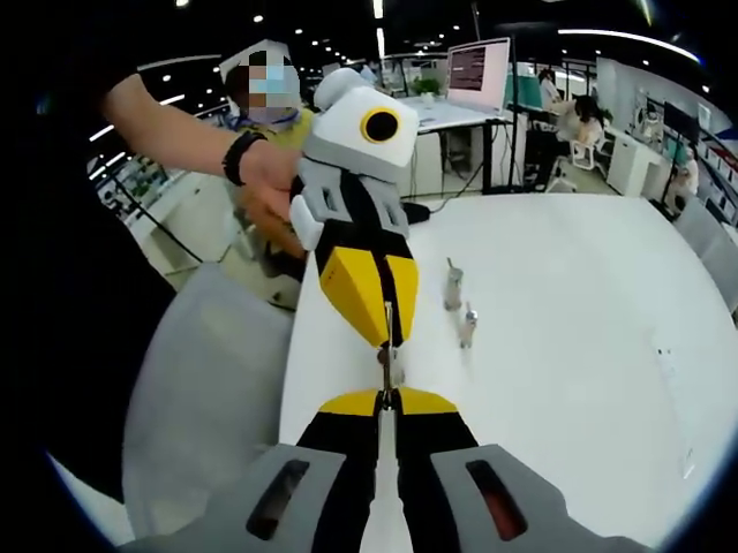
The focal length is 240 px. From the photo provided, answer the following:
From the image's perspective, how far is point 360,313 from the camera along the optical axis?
10.7 cm

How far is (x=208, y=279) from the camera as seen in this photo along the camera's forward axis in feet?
0.828

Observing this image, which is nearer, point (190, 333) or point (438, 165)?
point (190, 333)

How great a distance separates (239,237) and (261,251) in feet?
0.600

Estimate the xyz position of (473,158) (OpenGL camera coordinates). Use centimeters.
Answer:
(93.4, 125.1, -213.7)

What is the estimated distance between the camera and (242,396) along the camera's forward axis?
243 millimetres

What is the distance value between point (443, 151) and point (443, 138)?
117 mm

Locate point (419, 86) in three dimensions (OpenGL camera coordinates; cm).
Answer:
(46.2, 238.7, -227.3)

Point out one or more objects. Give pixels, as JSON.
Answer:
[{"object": "cotter pin", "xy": [389, 356]}]

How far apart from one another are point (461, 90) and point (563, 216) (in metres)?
0.495

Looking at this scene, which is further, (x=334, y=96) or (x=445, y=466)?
(x=334, y=96)

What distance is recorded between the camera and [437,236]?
1.448 feet

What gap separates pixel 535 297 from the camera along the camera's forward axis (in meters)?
0.312

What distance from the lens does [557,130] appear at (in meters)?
1.408

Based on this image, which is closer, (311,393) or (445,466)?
(445,466)

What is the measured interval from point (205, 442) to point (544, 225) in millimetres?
667

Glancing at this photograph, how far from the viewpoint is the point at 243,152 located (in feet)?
0.661

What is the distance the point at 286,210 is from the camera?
8.09 inches
